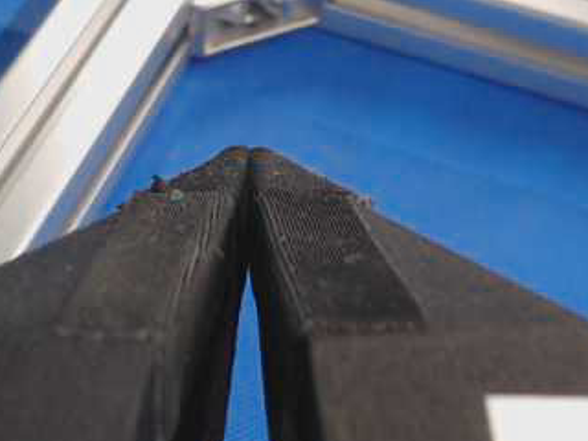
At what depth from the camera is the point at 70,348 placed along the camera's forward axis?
0.076m

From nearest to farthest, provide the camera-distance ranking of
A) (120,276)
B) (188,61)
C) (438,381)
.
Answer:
1. (438,381)
2. (120,276)
3. (188,61)

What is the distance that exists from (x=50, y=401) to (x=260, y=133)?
24.0 centimetres

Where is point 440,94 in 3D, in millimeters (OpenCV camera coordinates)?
(40, -35, 324)

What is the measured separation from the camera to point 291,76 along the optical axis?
32.4cm

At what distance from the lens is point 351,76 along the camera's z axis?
1.069 feet

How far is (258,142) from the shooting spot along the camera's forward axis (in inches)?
12.06

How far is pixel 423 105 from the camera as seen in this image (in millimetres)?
321

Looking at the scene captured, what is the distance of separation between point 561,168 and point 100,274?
234 mm

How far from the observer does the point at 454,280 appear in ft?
0.305

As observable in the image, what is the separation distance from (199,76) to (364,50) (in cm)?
4.8

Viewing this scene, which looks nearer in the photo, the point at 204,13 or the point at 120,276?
the point at 120,276

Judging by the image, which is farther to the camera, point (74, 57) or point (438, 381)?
point (74, 57)

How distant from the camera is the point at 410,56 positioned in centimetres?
33.3

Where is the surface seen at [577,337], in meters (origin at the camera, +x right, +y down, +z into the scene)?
(0.018, 0.008, 0.077)

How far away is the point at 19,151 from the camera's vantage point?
0.273 m

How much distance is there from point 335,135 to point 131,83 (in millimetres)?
59

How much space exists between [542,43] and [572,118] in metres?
0.022

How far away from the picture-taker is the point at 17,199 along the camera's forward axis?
0.851 feet

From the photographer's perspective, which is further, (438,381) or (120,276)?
(120,276)

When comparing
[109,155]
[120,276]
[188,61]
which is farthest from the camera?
[188,61]

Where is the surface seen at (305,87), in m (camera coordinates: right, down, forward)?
(0.003, -0.037, 0.321)
